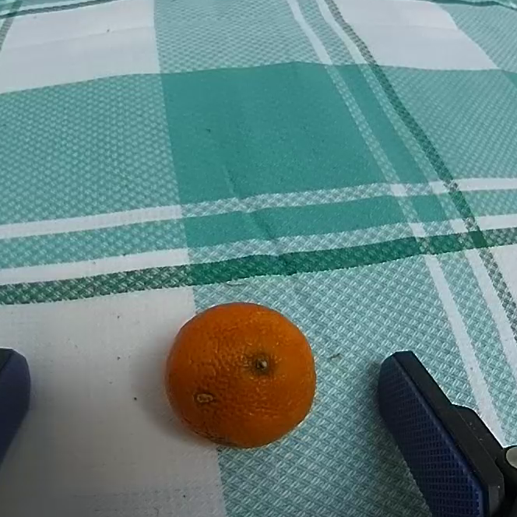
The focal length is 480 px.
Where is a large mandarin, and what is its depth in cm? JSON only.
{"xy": [241, 375], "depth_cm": 9.4}
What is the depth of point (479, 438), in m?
0.073
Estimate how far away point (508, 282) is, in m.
0.128
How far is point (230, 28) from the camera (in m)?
0.211
